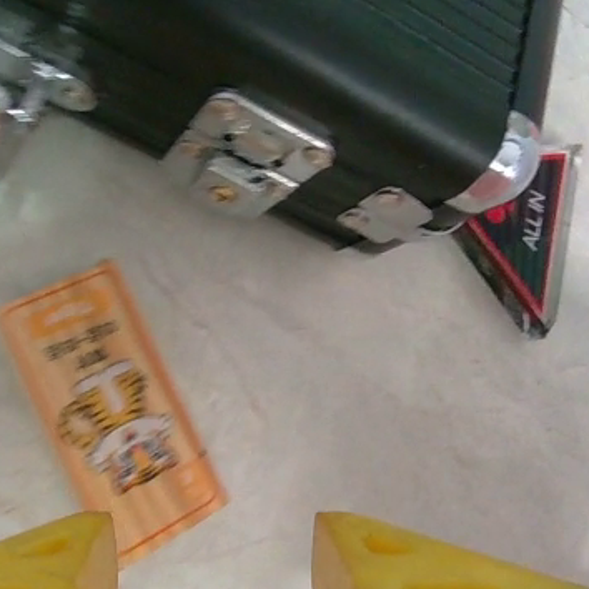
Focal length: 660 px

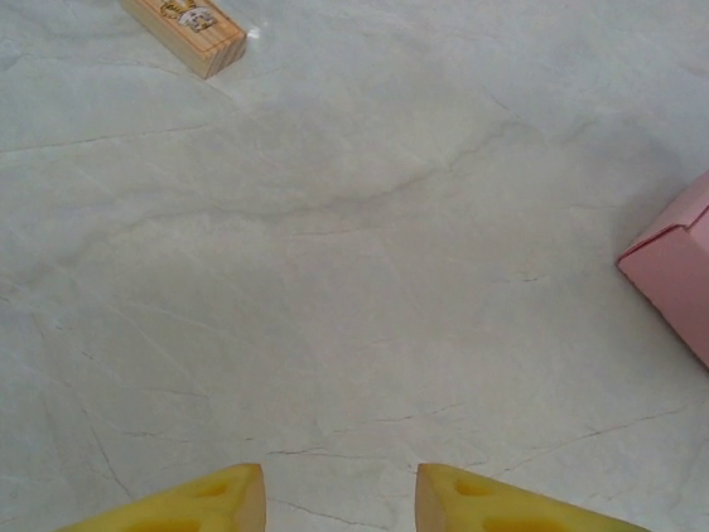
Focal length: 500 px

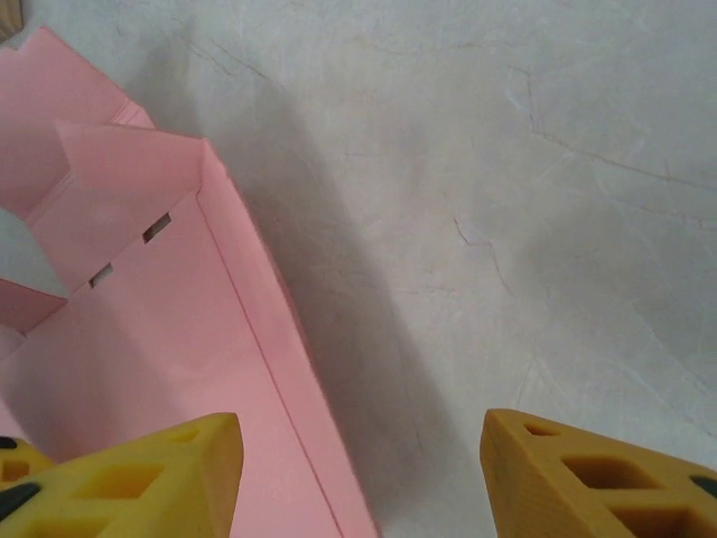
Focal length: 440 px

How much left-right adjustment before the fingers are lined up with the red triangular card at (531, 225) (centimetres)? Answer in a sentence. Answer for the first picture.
The off-center distance of the red triangular card at (531, 225) from the gripper centerline is 10.1 cm to the right.
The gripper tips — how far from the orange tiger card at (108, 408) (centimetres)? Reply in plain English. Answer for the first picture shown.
Straight-line range from the fingertips to the orange tiger card at (108, 408): 5.2 cm.
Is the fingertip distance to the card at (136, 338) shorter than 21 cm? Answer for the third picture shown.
Yep.
